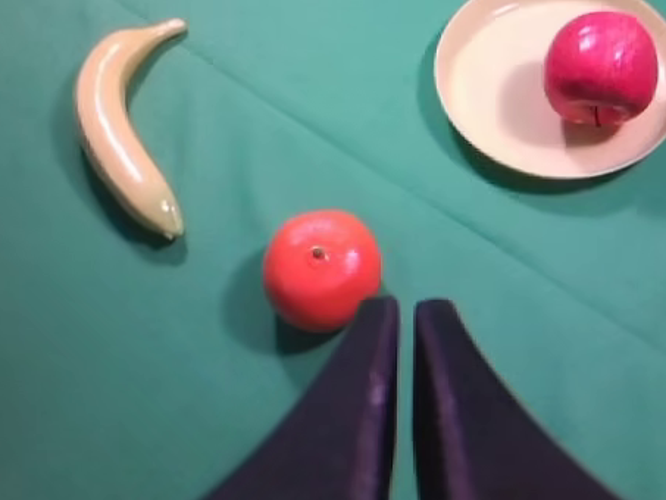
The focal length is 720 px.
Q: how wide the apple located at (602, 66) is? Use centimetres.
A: 7.0 centimetres.
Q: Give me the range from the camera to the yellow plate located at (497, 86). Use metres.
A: 0.533 metres.
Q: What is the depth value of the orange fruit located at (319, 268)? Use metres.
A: 0.405 metres.
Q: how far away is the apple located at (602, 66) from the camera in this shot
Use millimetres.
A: 439 millimetres.
